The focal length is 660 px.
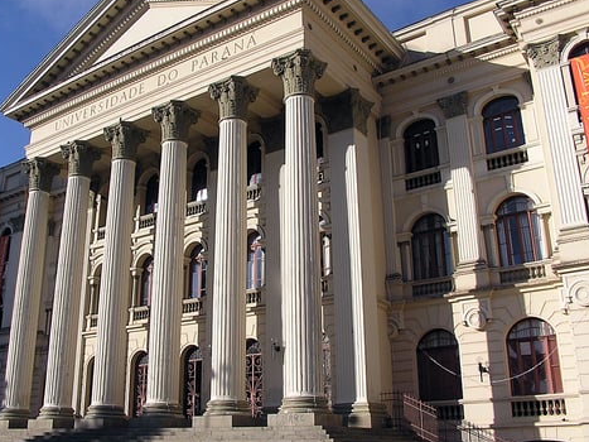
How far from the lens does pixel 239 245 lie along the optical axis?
2008cm

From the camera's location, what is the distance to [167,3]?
25220 millimetres

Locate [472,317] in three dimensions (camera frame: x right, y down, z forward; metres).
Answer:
(5.49, 2.99, 20.56)

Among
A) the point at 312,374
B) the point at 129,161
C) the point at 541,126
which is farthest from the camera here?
the point at 129,161

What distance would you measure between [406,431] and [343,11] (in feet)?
44.8

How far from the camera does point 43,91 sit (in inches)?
1118

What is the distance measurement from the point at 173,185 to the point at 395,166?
796cm

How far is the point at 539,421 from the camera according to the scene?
61.9ft

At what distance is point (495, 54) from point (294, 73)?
7.28 meters

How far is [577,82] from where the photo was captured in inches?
789

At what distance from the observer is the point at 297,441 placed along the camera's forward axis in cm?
1552

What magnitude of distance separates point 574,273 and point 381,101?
10.1 meters

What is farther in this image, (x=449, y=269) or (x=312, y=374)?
(x=449, y=269)

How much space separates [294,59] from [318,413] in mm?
10615

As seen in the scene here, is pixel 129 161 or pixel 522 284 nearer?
pixel 522 284

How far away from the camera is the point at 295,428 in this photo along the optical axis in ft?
53.5

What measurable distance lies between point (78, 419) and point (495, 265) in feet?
48.6

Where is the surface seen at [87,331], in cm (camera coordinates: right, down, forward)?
(-886, 473, 2789)

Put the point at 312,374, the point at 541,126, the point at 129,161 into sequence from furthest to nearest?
the point at 129,161 → the point at 541,126 → the point at 312,374

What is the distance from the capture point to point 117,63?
25.3m

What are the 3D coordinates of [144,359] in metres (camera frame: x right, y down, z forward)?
(-6.02, 5.54, 26.15)

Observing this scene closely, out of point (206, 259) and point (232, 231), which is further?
point (206, 259)

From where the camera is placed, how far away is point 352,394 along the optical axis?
64.0ft
